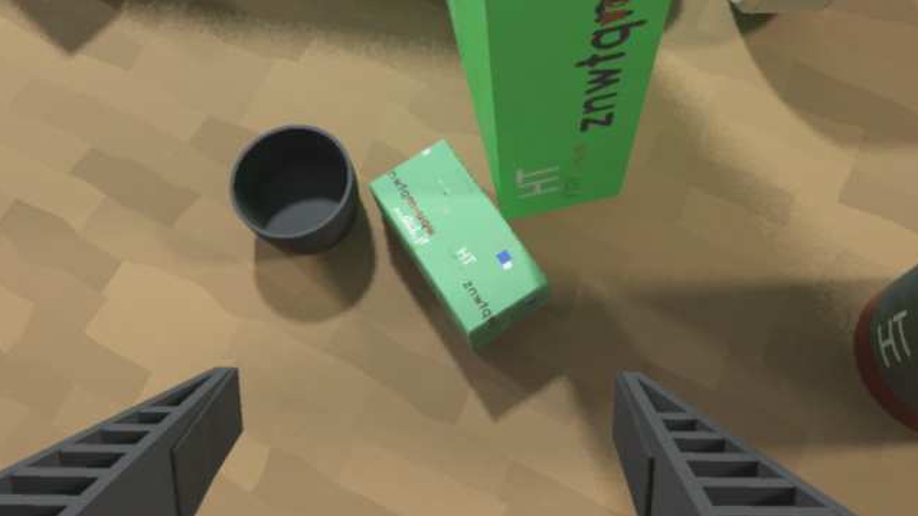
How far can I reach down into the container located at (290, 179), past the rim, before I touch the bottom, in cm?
2.4
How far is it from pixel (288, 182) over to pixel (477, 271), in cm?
9.4
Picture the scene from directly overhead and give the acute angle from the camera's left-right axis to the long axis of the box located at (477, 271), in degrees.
57
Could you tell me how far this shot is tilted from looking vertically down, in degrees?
20
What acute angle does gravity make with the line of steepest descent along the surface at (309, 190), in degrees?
90
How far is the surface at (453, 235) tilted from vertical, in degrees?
90
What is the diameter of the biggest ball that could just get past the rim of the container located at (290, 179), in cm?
4.3
